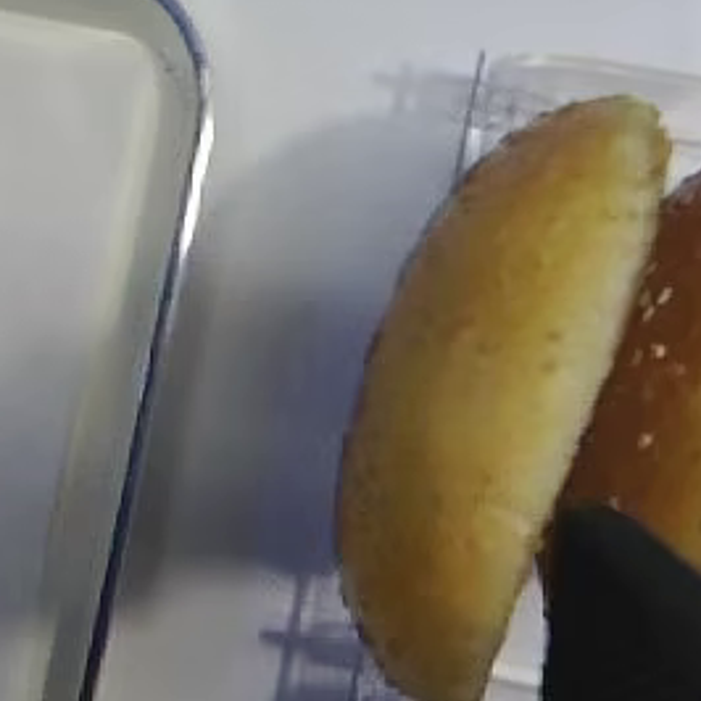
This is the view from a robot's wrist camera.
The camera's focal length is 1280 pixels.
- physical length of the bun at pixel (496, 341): 0.084 metres
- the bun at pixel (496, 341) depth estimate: 0.158 metres
